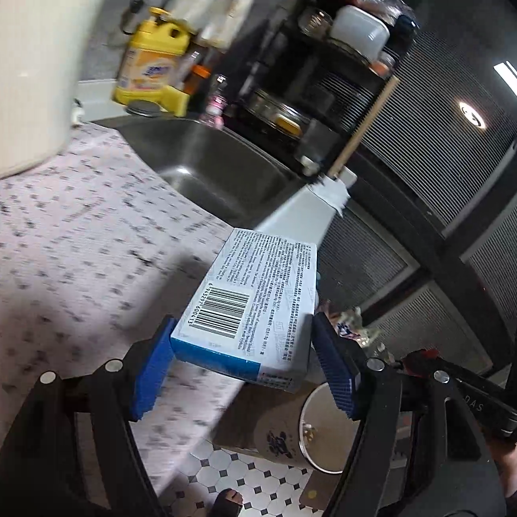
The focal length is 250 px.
The barcode near 222,309 has a depth from the camera of 4.6 inches.
The breadth of the barcode near 222,309 is about 0.9 inches.
